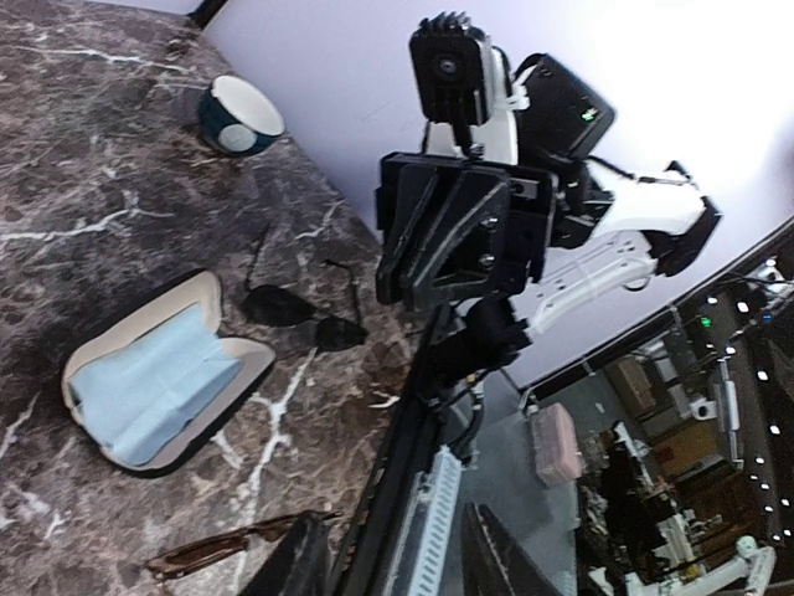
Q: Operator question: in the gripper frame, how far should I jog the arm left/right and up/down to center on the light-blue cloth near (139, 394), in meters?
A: 0.164 m to the left, 0.067 m down
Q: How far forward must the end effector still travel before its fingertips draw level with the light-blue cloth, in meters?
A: ~0.132 m
